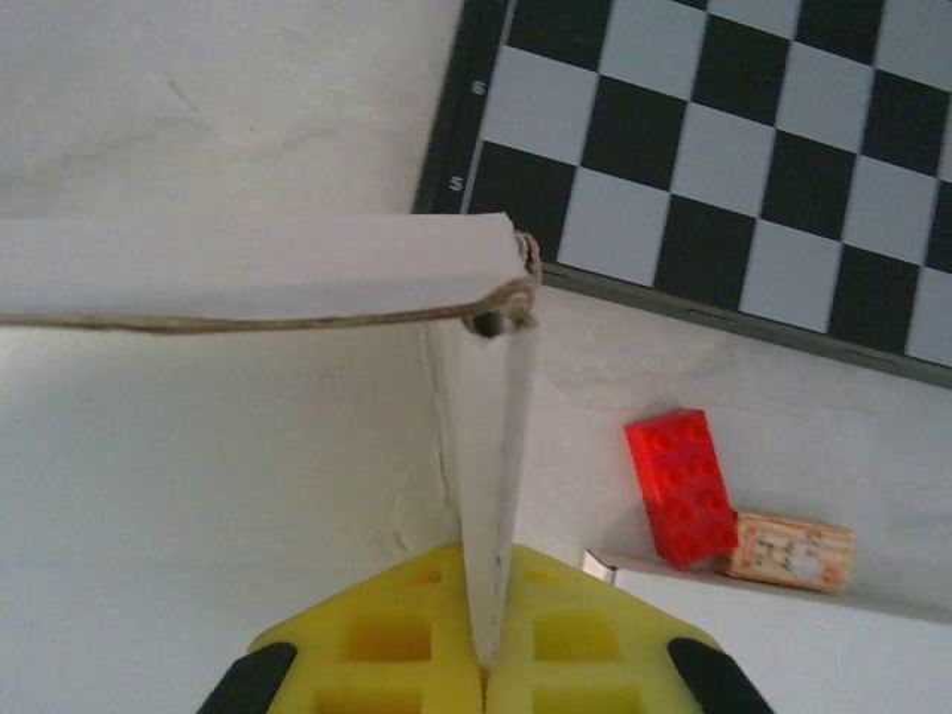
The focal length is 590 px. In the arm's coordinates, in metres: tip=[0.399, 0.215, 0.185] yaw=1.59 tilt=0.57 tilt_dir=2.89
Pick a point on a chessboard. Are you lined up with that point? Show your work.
Chessboard: at (732, 164)
Where the gripper would land: (412, 471)
Gap right in the picture ≈ 0.129 m
Gap up in the picture ≈ 0.128 m
Picture right, in the arm's axes = (cos(yaw), sin(yaw)) = (cos(1.59), sin(1.59)) = (-0.019, 1.000)
Picture up, in the arm's axes = (-sin(yaw), cos(yaw)) = (-1.000, -0.019)
Move = gap right × picture right + gap up × picture up = 0.129 × (-0.019, 1.000) + 0.128 × (-1.000, -0.019) = (-0.130, 0.127) m
Target = tip + move = (0.399, 0.215) + (-0.130, 0.127) = (0.269, 0.342) m
Distance to move = √((-0.130)² + 0.127²) = 0.182 m
Lined up (within 0.02 m)? 0.182 ≥ 0.02, so no
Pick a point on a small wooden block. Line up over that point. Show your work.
Small wooden block: at (781, 551)
Where the gripper would land: (412, 471)
Gap right in the picture ≈ 0.167 m
Gap up in the picture ≈ -0.039 m
Picture right, in the arm's axes = (cos(yaw), sin(yaw)) = (cos(1.59), sin(1.59)) = (-0.019, 1.000)
Picture up, in the arm's axes = (-sin(yaw), cos(yaw)) = (-1.000, -0.019)
Move = gap right × picture right + gap up × picture up = 0.167 × (-0.019, 1.000) + (-0.039) × (-1.000, -0.019) = (0.036, 0.168) m
Target = tip + move = (0.399, 0.215) + (0.036, 0.168) = (0.435, 0.383) m
Distance to move = √(0.036² + 0.168²) = 0.172 m
Lined up before moving (within 0.02 m)? 0.172 ≥ 0.02, so no
